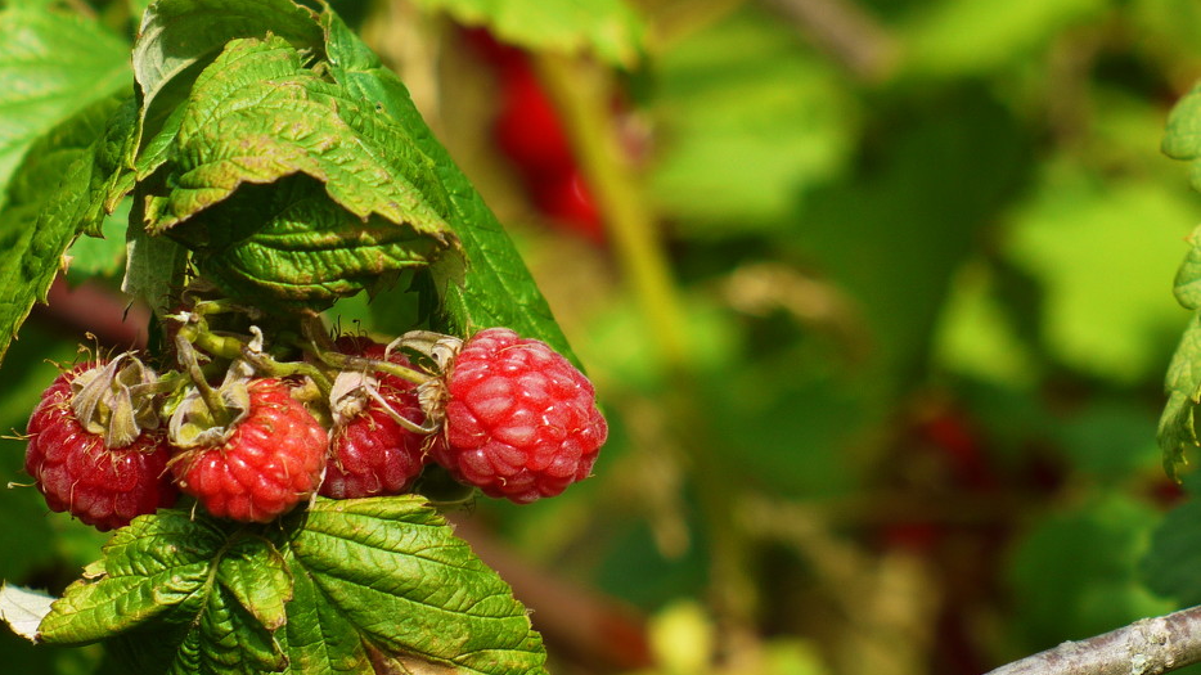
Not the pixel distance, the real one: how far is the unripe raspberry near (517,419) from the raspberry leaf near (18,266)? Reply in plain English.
In the real scene, the unripe raspberry near (517,419) and the raspberry leaf near (18,266) are separated by 55 millimeters, point to point.
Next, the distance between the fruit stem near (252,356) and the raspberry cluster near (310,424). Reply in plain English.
The real-world distance between the fruit stem near (252,356) and the raspberry cluster near (310,424) is approximately 9 millimeters.
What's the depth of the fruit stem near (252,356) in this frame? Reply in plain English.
From the lens, the fruit stem near (252,356) is about 186 millimeters away.
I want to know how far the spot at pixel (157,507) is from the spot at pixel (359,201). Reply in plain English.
The vector from the spot at pixel (157,507) to the spot at pixel (359,201) has a length of 39 millimeters.
